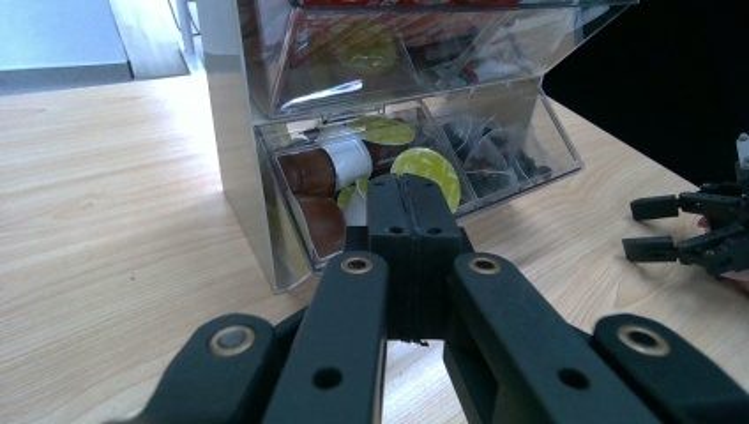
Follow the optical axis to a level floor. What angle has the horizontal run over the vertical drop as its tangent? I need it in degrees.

46°

